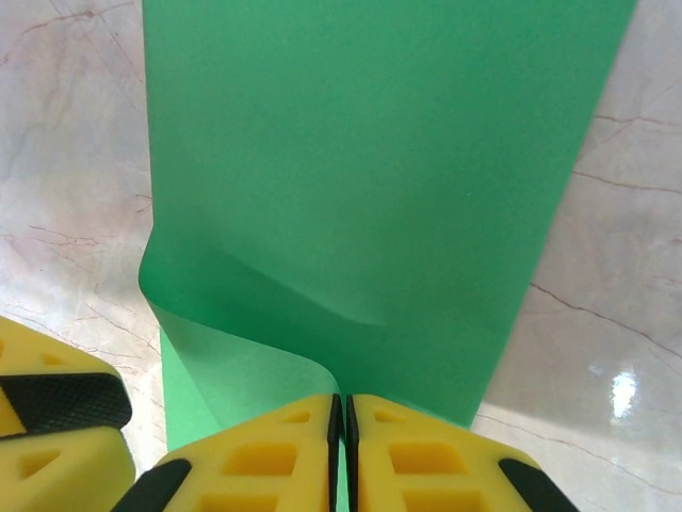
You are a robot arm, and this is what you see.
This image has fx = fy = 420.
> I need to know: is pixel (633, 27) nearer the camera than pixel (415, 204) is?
yes
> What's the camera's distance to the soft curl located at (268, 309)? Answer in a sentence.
It's 111mm away.
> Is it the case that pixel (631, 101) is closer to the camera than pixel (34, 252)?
yes
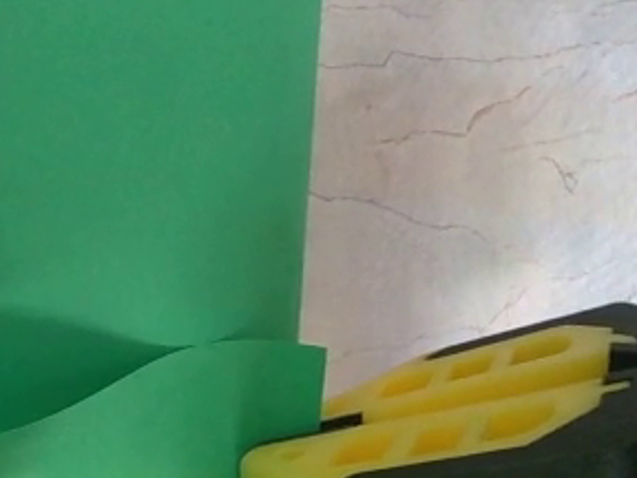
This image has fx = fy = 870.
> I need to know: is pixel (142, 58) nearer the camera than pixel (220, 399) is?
yes
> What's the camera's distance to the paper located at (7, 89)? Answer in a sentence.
It's 111mm away.
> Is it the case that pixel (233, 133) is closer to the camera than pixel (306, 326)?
yes
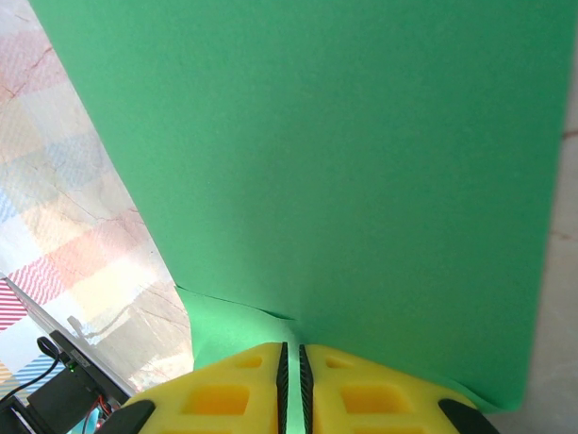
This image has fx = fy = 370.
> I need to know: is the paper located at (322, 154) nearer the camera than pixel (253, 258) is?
yes
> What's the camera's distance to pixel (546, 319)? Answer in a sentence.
It's 48mm away.
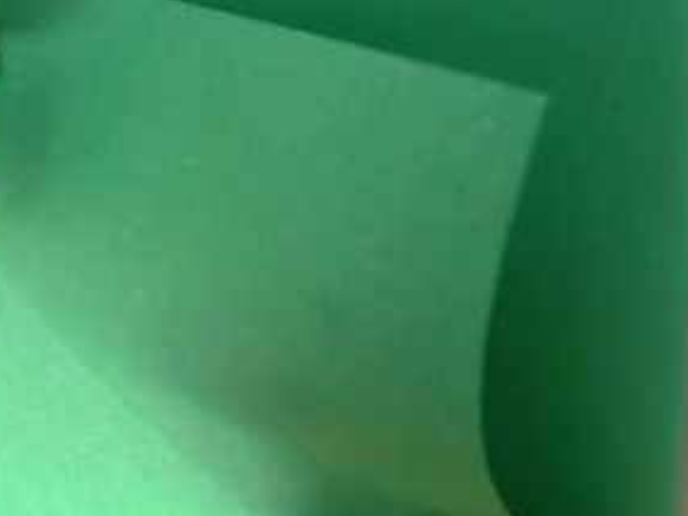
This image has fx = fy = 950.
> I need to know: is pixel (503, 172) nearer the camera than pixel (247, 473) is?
yes
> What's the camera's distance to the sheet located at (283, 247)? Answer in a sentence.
It's 75mm away.
